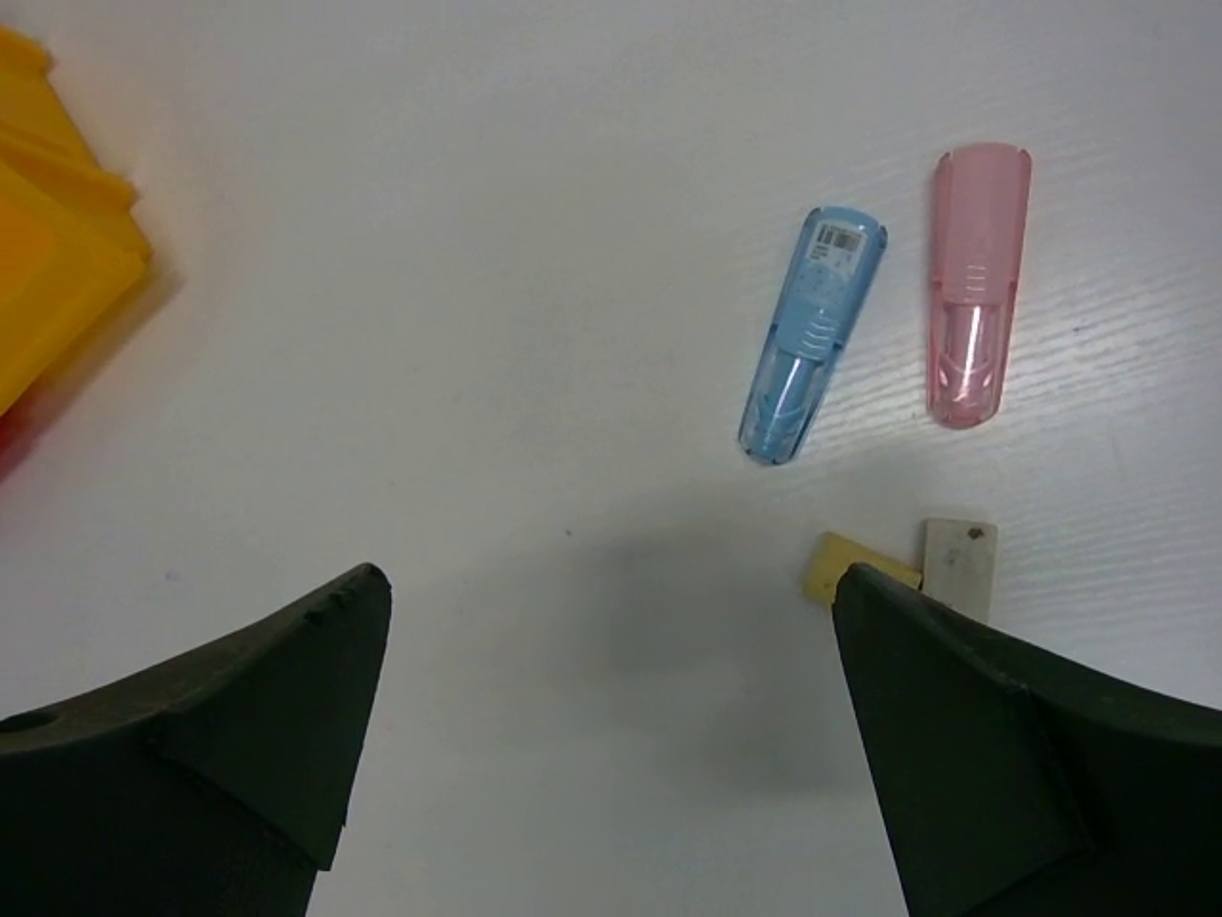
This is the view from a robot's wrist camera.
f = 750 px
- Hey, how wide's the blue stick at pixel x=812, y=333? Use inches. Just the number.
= 0.9
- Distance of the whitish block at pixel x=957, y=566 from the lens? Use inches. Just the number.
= 8.8
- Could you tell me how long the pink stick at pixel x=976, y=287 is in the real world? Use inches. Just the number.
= 3.3
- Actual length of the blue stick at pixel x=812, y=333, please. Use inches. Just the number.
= 3.3
